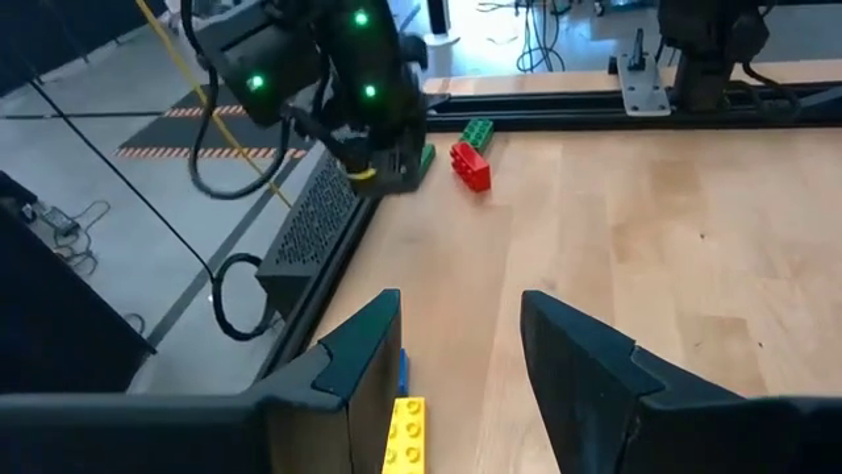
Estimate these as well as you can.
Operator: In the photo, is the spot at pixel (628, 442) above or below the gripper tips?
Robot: In the photo, the spot at pixel (628, 442) is below the gripper tips.
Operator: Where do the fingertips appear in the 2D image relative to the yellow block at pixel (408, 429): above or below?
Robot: In the 2D image, the fingertips are above the yellow block at pixel (408, 429).
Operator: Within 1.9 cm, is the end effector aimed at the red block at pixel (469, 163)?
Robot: No
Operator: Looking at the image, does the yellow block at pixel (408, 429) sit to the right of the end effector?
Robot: No
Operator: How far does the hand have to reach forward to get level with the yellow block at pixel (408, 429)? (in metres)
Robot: About 0.130 m, forward only.
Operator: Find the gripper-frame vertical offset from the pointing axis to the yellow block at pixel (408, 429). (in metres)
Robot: You'd move 0.162 m down.
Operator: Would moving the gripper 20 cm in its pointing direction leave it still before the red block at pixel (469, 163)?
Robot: Yes
